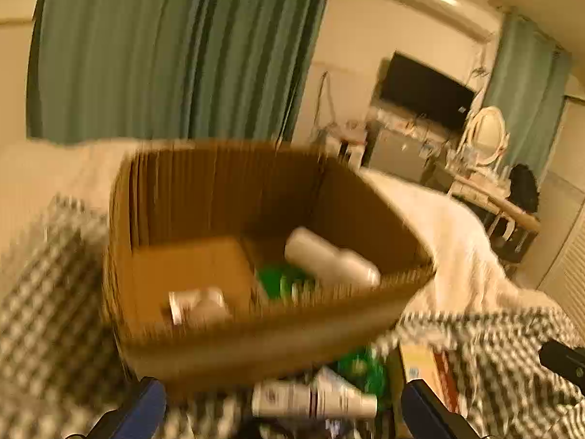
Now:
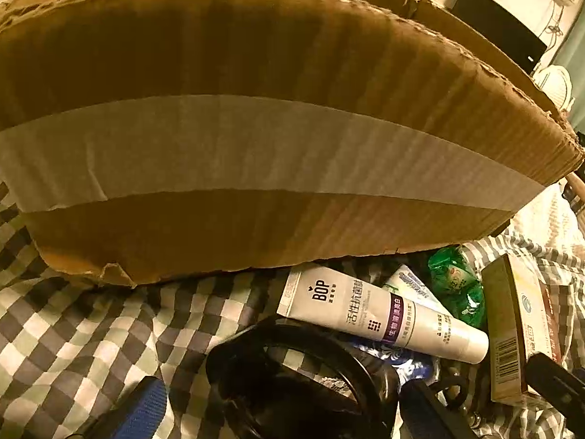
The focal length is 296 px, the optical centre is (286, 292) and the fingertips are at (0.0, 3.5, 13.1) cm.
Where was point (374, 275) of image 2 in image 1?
[307, 379]
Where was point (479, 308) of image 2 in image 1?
[377, 382]
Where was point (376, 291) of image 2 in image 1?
[301, 393]
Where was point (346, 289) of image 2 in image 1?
[285, 394]
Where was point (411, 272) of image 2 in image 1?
[330, 370]
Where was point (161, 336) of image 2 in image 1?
[193, 424]
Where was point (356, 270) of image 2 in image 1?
[296, 375]
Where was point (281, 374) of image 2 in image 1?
out of view
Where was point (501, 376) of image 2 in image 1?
[399, 420]
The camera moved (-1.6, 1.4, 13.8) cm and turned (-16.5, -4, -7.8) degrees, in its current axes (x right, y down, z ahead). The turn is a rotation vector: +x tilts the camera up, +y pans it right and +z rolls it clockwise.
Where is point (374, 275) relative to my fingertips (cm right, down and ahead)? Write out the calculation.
In image 1: (307, 379)
Lens distortion: small
Corrected for the turn = (307, 379) rotated by (16.5, 4, 7.8) degrees = (321, 295)
Parallax in x = 321 - 374 = -53 px
Pixels from centre = 321 - 286 = 35 px
Depth = (focal length · move right - pixels from centre · move ahead) / parallax = (296 · (-1.6) - 35 · 13.8) / (-53) = (-473.6 - 483) / (-53) = -956.6 / (-53) = 18.0 cm
Right of the camera ≈ 5.6 cm
Down from the camera ≈ -1.1 cm
Offset = (right, down, depth) - fingertips = (5.6, -1.1, 18.0) - (0.0, 3.5, 13.1) = (5.6, -4.6, 4.9) cm
Between the fingers? no
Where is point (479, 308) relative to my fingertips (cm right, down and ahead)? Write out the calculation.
In image 1: (377, 382)
Lens distortion: too large to triangulate
Estimated depth ≈ 16.3 cm
Right of the camera ≈ 12.7 cm
Down from the camera ≈ 1.0 cm
Offset = (right, down, depth) - fingertips = (12.7, 1.0, 16.3) - (0.0, 3.5, 13.1) = (12.7, -2.5, 3.2) cm
Between the fingers? no
